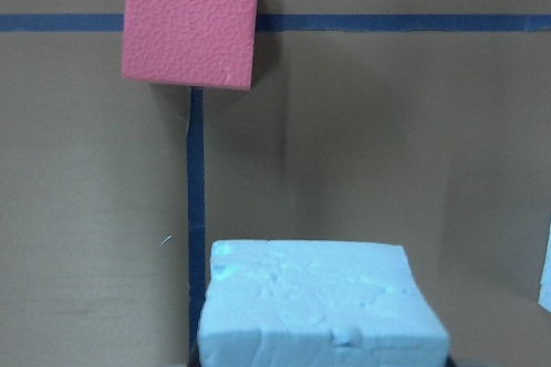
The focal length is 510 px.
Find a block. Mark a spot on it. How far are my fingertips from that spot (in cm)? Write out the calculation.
Where the fingertips would meet: at (309, 335), depth: about 16.0 cm
Block: at (316, 326), depth: about 11.5 cm
Ahead = object depth - fingertip depth = 11.5 - 16.0 = -4.5 cm
Right of the fingertips: about -0.2 cm
Down from the fingertips: about -1.8 cm
Distance = sqrt(ahead^2 + right^2 + down^2) = sqrt((-4.5)^2 + (-0.2)^2 + (-1.8)^2) = 4.9 cm
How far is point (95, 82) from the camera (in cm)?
29.1
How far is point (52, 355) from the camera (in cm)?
30.5
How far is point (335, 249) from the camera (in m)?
0.15
